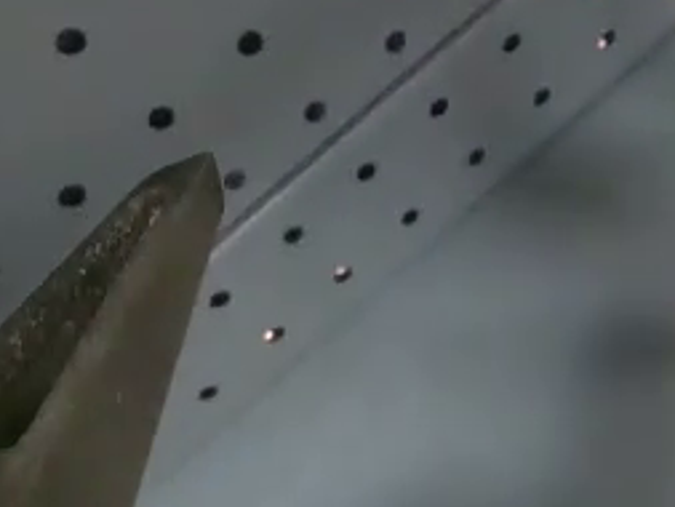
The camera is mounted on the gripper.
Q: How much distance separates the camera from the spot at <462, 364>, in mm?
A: Roughly 229 millimeters.
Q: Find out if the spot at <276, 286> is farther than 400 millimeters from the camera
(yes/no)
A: no
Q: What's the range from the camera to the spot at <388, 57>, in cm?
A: Around 21.8 centimeters.
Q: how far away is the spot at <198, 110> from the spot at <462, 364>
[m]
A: Best guess: 0.092 meters.
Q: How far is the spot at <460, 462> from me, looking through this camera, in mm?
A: Roughly 217 millimeters from the viewpoint.
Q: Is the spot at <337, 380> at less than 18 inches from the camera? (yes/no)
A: yes
